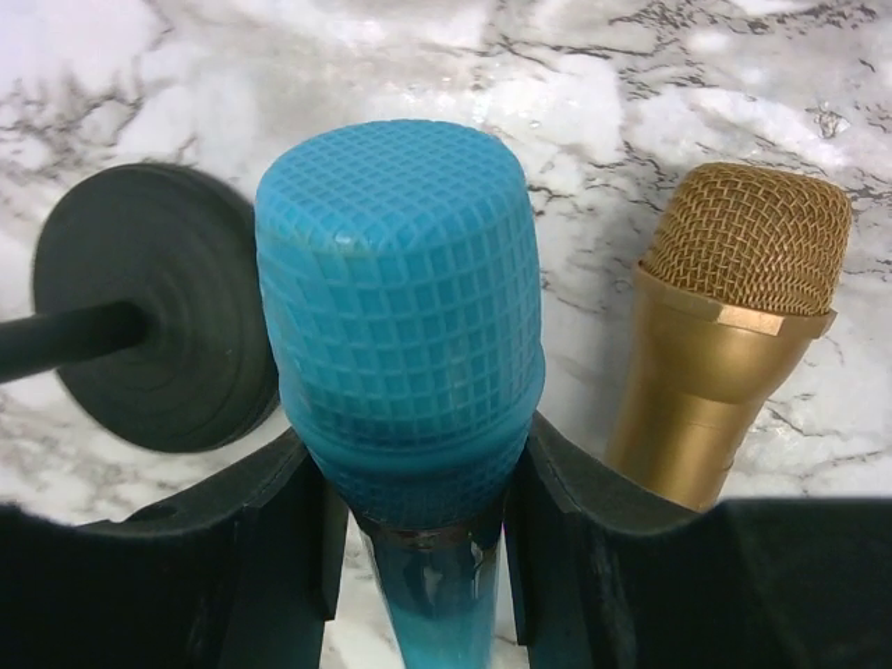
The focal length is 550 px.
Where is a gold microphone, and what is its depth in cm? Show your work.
Pixel: (739, 271)
Endpoints: (634, 283), (794, 365)
Apparent span = √((794 − 634)² + (365 − 283)²) = 180 px
Actual span ≈ 4.2 cm
Distance from the camera = focal length × actual span ÷ apparent span = 550 × 4.2 ÷ 180 = 12.8 cm
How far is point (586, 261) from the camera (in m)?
0.174
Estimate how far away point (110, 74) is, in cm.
19.4
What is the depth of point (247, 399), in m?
0.200
